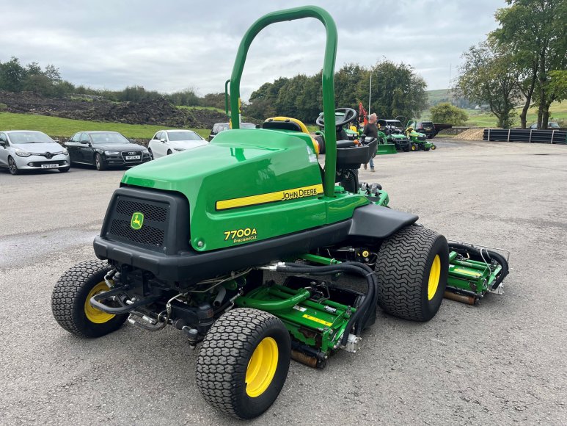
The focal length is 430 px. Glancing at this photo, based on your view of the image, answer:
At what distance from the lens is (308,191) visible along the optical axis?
324cm

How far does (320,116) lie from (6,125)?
74.2 feet

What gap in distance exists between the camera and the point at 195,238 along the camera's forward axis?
8.23 feet

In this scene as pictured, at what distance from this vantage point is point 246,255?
108 inches

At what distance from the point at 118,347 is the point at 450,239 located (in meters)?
4.72

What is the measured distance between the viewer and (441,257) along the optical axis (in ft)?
12.4

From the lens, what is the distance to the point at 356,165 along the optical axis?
3920mm

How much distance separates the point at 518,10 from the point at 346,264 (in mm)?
39664

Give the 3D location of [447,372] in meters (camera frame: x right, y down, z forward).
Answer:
(1.11, 1.08, 2.90)

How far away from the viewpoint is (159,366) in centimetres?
293

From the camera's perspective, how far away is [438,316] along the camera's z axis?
375cm

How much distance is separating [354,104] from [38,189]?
1655 inches

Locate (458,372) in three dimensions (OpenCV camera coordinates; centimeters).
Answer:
(119, 108, 290)

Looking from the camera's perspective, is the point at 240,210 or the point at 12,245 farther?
the point at 12,245

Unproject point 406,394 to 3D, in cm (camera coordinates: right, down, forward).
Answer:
(77, 112, 266)

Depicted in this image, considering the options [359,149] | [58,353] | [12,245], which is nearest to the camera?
[58,353]

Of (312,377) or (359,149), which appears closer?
(312,377)

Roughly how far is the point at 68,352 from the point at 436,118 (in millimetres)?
46570

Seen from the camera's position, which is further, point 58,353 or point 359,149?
point 359,149

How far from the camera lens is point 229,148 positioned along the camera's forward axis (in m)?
3.15

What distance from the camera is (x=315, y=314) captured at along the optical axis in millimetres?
3055

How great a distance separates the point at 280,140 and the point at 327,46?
0.79 metres

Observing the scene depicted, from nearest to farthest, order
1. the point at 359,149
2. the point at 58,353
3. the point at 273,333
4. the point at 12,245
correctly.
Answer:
the point at 273,333 → the point at 58,353 → the point at 359,149 → the point at 12,245
